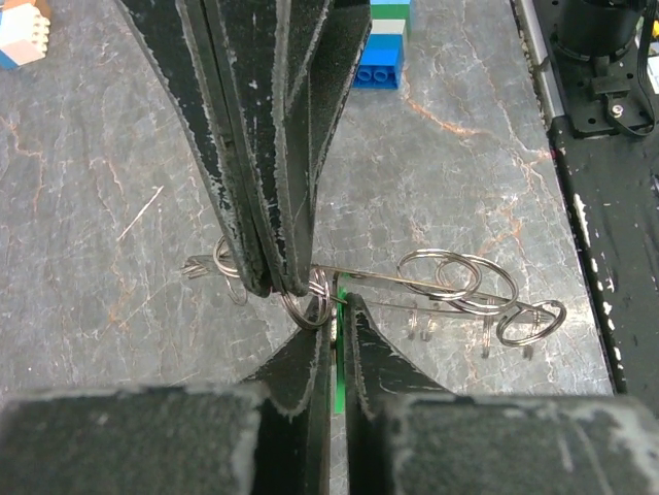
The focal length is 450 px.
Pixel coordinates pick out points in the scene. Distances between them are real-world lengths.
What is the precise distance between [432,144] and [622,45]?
0.176 m

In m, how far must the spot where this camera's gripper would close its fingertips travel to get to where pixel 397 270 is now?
0.220

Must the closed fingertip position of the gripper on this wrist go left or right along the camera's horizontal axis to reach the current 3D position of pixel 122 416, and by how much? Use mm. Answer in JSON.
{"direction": "left", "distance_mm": 18}

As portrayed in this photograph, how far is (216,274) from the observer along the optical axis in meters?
0.403

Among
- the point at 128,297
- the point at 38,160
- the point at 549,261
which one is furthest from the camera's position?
the point at 38,160

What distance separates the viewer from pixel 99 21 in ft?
1.902

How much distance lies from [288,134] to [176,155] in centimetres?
41.9

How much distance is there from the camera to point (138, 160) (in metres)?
0.475

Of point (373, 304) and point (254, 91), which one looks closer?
point (254, 91)

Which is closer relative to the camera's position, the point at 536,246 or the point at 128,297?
the point at 536,246

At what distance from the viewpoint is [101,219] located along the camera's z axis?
457 millimetres

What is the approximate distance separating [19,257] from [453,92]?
0.465 meters

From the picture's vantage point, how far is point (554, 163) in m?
0.373

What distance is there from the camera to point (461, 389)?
0.322m

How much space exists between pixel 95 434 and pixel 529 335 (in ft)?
1.117

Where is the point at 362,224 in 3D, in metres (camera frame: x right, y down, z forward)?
(0.029, -0.020, 0.389)

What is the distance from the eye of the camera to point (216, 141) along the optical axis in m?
0.079

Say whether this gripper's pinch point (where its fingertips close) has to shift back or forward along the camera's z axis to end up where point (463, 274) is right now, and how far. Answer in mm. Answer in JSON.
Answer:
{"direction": "forward", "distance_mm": 203}

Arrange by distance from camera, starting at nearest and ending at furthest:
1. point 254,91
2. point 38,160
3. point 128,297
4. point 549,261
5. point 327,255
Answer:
point 254,91 → point 549,261 → point 327,255 → point 128,297 → point 38,160

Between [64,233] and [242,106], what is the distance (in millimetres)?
461

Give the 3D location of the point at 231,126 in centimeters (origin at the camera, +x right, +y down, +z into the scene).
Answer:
(-1.7, -2.1, 7.9)

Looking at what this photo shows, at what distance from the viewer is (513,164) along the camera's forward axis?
377mm

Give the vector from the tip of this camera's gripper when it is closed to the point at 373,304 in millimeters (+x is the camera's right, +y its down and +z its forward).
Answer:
(33, 27, 212)

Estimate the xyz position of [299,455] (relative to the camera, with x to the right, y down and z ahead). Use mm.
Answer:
(-3, 23, 49)

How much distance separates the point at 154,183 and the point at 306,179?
1.329ft

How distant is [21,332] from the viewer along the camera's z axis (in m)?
0.429

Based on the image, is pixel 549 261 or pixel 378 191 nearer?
pixel 549 261
